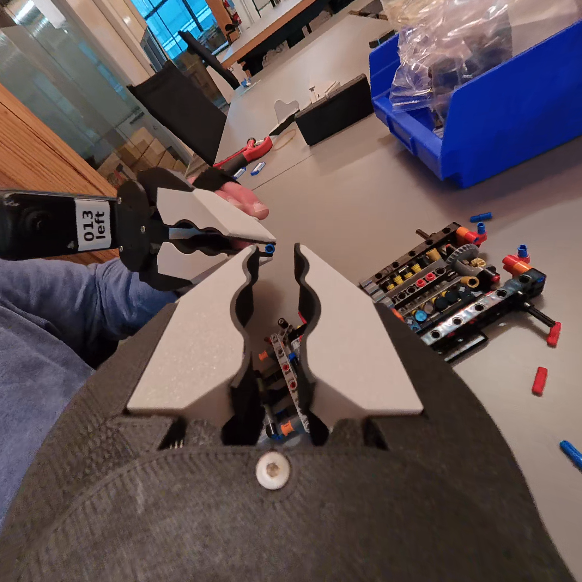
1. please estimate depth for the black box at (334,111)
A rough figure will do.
47 cm
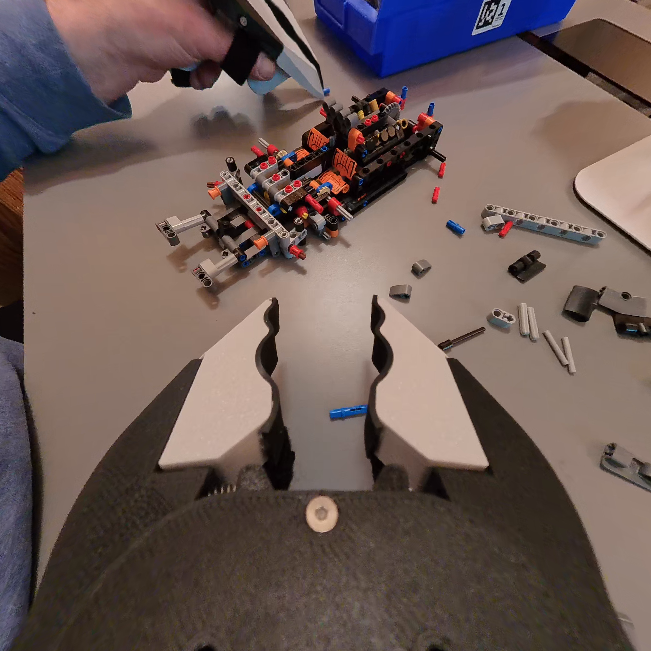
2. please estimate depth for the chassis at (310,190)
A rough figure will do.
21 cm
